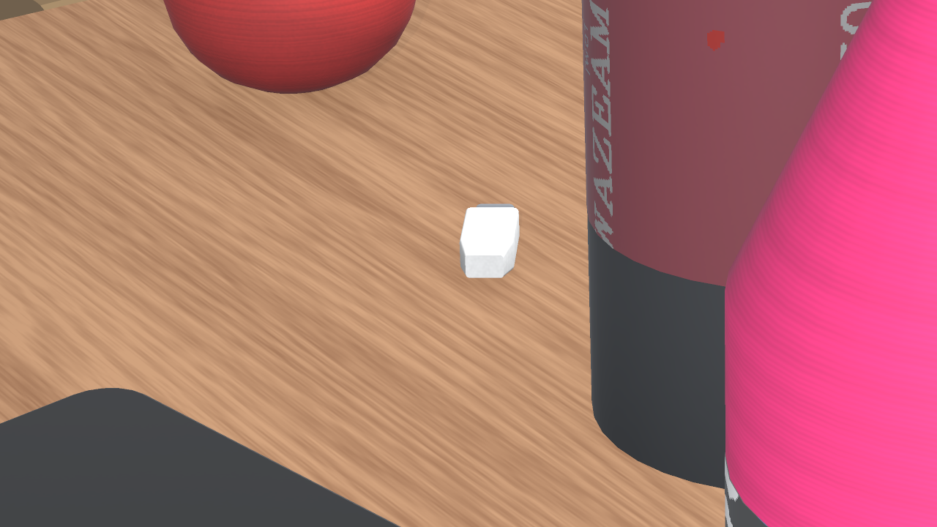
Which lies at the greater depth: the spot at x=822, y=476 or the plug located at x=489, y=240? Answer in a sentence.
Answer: I think the plug located at x=489, y=240.
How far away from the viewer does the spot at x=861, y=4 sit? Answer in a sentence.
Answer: The spot at x=861, y=4 sits about 592 mm away.
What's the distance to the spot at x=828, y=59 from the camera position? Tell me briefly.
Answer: Somewhere near 596 mm.
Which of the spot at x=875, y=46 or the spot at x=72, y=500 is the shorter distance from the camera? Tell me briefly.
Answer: Closer: the spot at x=875, y=46
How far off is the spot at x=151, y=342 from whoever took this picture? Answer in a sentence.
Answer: The spot at x=151, y=342 sits about 697 mm away.
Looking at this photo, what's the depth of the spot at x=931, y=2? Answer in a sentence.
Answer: That's 355 mm.
